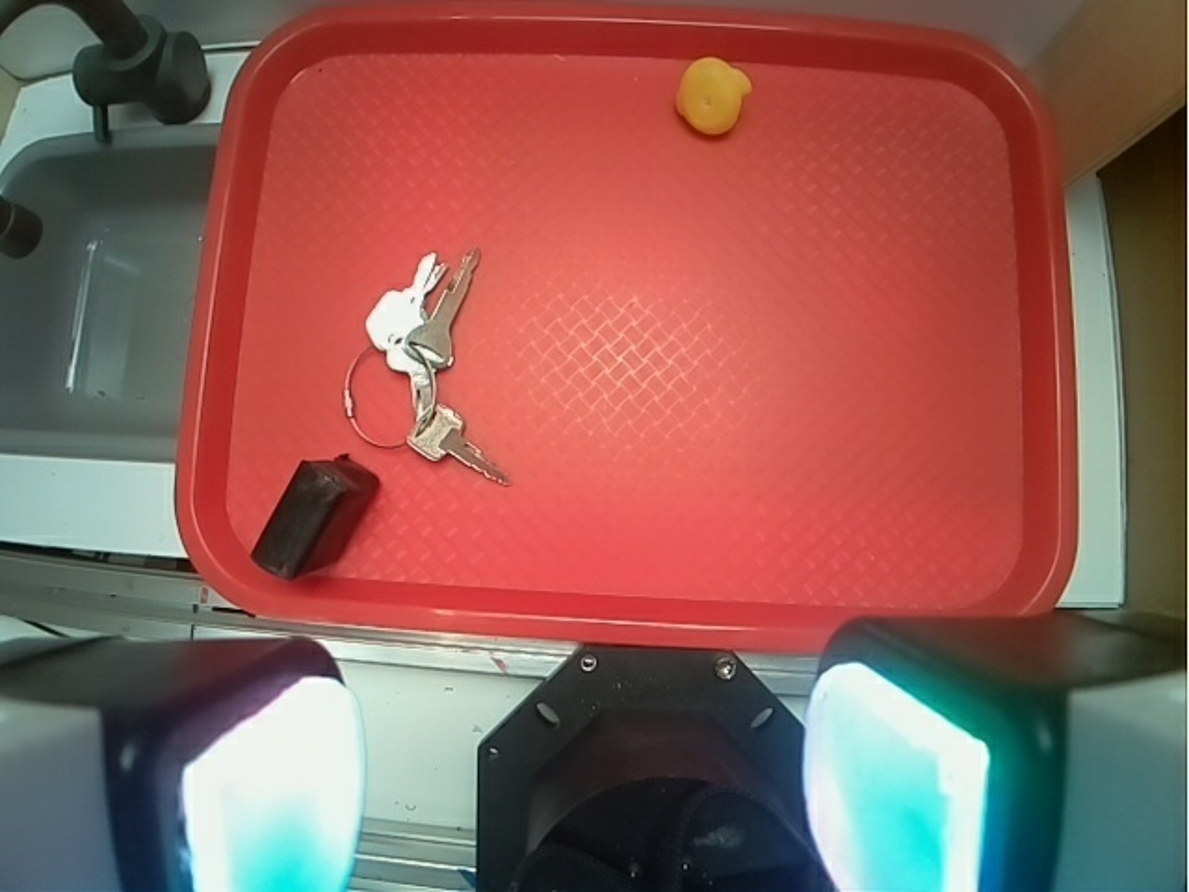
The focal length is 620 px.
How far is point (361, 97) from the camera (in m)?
0.317
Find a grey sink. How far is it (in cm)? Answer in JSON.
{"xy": [91, 316], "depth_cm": 32.2}
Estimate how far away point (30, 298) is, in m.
0.325
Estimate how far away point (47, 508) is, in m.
0.312
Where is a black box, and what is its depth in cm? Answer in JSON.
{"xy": [314, 515], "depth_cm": 24.8}
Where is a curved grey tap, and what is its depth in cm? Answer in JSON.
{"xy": [112, 56], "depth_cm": 29.5}
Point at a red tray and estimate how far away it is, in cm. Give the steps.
Location: (779, 463)
Opposite edges: (197, 303), (1071, 346)
Apparent size = √((1071 − 197)² + (346 − 303)²) = 875 px
Physical size ≈ 42.8 cm
Depth = focal length × physical size ÷ apparent size = 620 × 42.8 ÷ 875 = 30.3 cm
